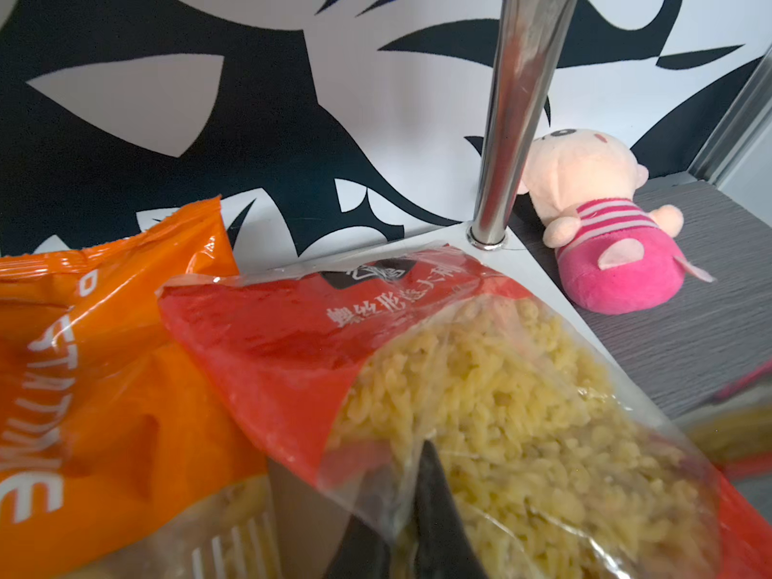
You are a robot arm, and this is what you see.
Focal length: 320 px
### Would a 0.7cm advance of the TCP along its approach vector fall short of the orange bag @ (x=82, y=435)?
yes

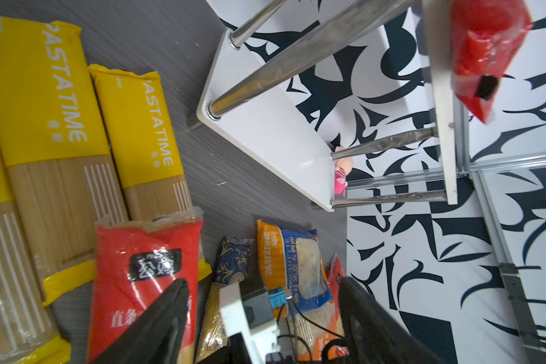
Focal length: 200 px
### Would a 3.1cm advance of the TCP along its approach vector fall short of the bag @ (x=146, y=253)?
yes

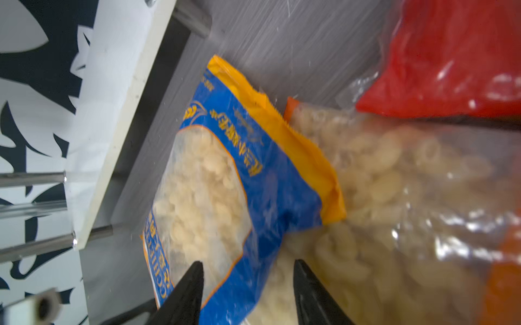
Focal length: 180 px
### Would a 3cm advance of the TCP along its approach vector fall short of the red bag @ (x=453, y=69)?
no

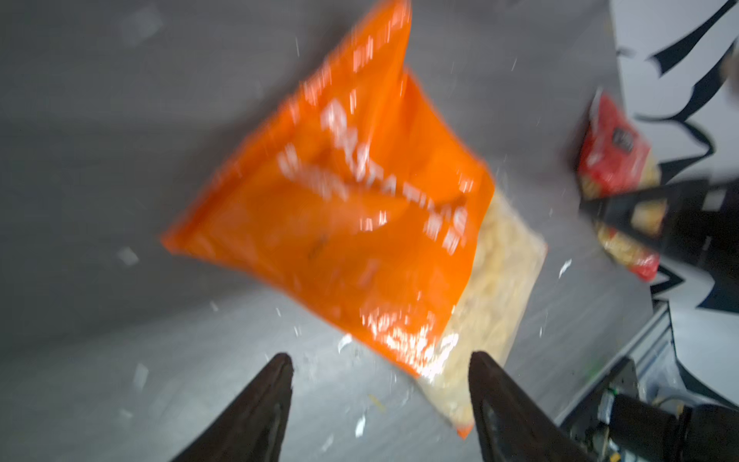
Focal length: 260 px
### Would a 4.2cm advance of the TCP along its approach vector fall short of the bag @ (x=350, y=204)?
yes

